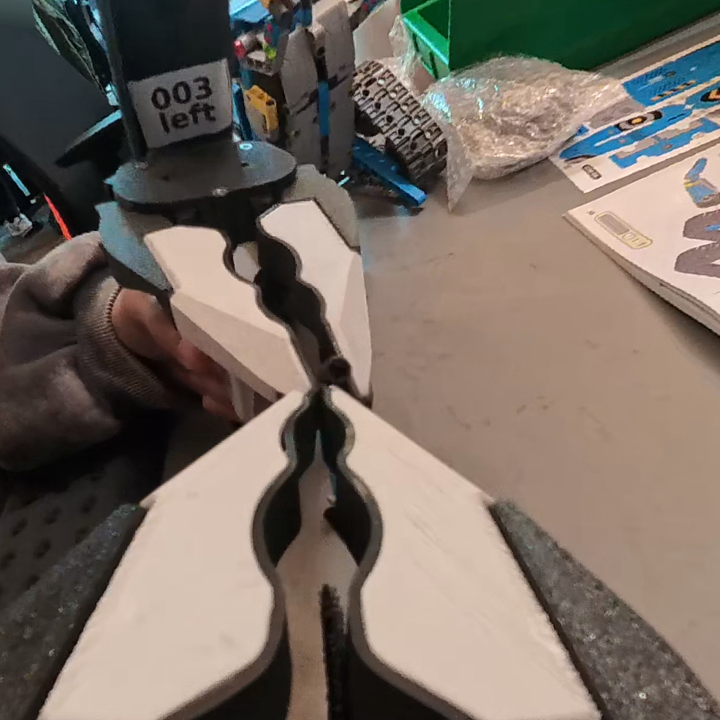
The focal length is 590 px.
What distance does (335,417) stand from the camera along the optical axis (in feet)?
0.40

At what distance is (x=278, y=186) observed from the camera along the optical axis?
238 mm

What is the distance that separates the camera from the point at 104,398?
33.0 centimetres

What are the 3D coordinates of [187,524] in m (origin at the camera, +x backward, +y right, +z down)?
(-0.086, -0.027, 0.026)

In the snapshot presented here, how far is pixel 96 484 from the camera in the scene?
1.011ft

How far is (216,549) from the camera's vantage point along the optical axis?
0.08 m

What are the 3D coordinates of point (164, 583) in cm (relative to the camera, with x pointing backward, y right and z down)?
(-7.5, -2.7, 3.1)

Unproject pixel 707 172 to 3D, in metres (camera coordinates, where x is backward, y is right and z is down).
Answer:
(-0.355, 0.187, -0.096)

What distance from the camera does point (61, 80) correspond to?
4.551 ft

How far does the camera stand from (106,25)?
0.22 m

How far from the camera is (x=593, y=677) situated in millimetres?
65

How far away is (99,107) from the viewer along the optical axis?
1.46 m
